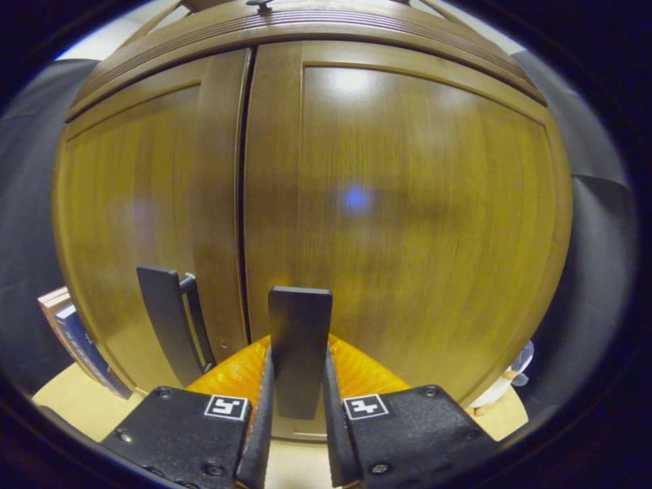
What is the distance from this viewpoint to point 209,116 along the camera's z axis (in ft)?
0.37

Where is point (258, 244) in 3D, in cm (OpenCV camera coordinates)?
(-4.2, 0.0, 13.7)

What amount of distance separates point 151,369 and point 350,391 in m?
0.28

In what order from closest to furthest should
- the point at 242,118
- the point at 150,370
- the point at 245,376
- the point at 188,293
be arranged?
the point at 245,376 → the point at 242,118 → the point at 188,293 → the point at 150,370

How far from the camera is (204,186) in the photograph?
0.13 m

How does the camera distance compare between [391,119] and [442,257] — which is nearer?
[391,119]

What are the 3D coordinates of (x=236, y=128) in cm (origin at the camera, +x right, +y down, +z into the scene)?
(-5.2, -8.3, 11.6)

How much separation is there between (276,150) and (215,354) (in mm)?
189

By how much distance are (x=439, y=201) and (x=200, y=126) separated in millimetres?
166

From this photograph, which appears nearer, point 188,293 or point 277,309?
point 277,309

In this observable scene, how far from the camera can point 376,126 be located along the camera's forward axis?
0.12 meters

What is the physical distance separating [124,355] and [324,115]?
0.39 meters

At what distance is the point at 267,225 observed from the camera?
13.4 centimetres

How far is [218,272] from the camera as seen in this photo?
5.54 inches

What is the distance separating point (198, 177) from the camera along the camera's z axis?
124mm

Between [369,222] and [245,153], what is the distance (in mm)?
89

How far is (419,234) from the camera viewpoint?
138 mm

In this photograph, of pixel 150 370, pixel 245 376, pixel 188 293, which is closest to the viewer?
pixel 245 376

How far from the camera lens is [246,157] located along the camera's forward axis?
123 mm

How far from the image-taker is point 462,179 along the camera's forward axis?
0.420 feet

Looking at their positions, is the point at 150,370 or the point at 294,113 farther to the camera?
the point at 150,370

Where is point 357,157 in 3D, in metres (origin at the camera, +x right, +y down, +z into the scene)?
(0.020, -0.058, 0.125)

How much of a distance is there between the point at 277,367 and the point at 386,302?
87 millimetres
